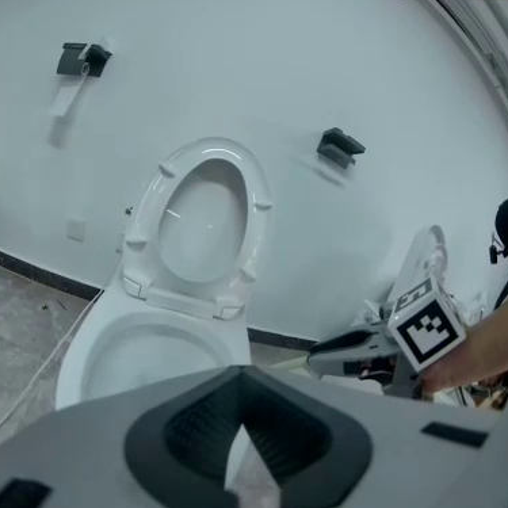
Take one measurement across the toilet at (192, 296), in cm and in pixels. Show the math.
Physical size ≈ 37.4 cm
Edge pixels: (119, 262), (244, 321)
Apparent size = sqrt((244 - 119)^2 + (321 - 262)^2) = 138 px
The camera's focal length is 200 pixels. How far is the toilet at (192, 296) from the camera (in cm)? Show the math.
Distance = focal length * physical size / apparent size = 200 * 37.4 / 138 = 54.2 cm
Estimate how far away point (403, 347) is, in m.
0.175
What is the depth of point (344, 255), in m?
1.013
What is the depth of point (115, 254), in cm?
83.2
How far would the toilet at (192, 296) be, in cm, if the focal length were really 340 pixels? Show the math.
Distance = focal length * physical size / apparent size = 340 * 37.4 / 138 = 92.1 cm
